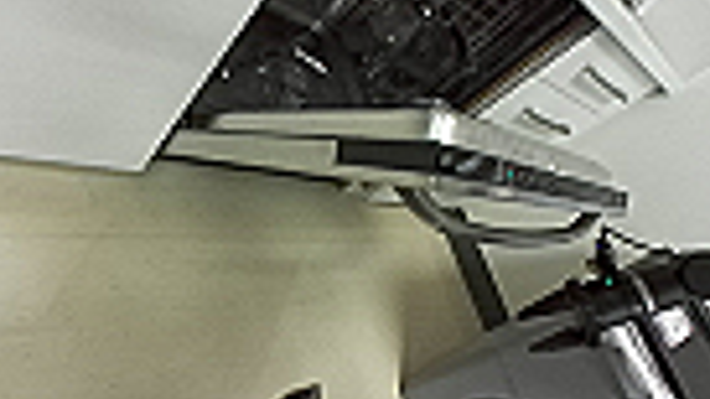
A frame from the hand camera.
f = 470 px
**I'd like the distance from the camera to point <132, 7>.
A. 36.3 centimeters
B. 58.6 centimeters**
B

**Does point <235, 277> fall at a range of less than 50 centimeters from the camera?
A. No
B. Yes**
A

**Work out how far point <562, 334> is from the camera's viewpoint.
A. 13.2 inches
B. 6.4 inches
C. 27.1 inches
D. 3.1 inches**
C

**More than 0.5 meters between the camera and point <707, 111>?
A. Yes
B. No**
A

